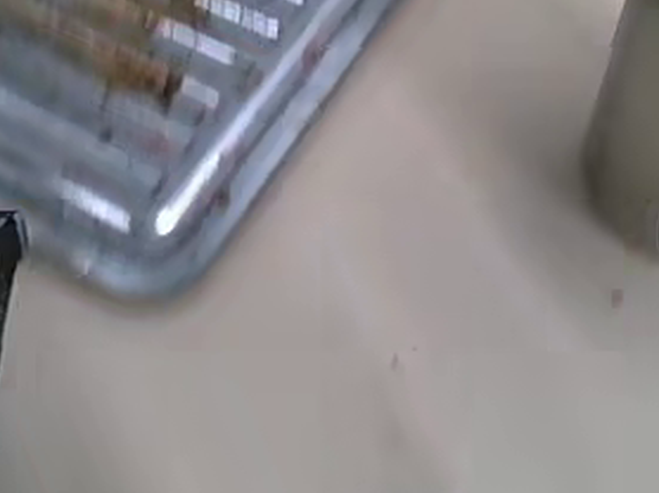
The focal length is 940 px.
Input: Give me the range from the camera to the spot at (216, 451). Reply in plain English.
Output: Relative to the camera, the spot at (216, 451) sits at a depth of 0.184 metres.
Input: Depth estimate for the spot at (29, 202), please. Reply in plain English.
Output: Relative to the camera, the spot at (29, 202) sits at a depth of 0.200 metres.
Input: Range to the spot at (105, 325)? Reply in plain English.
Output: The depth at the spot at (105, 325) is 0.194 metres.
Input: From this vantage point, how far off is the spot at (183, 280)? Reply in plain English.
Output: From the lens, the spot at (183, 280) is about 0.191 metres away.
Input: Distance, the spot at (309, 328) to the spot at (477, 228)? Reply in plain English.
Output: From the spot at (309, 328) to the spot at (477, 228) it is 0.044 metres.
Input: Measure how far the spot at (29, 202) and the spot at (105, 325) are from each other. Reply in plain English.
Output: The straight-line distance between the spot at (29, 202) and the spot at (105, 325) is 0.032 metres.
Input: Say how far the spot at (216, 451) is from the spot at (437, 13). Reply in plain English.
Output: Measured in 3D, the distance from the spot at (216, 451) to the spot at (437, 13) is 0.122 metres.
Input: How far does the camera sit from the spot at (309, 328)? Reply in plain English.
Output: The spot at (309, 328) has a depth from the camera of 0.196 metres.
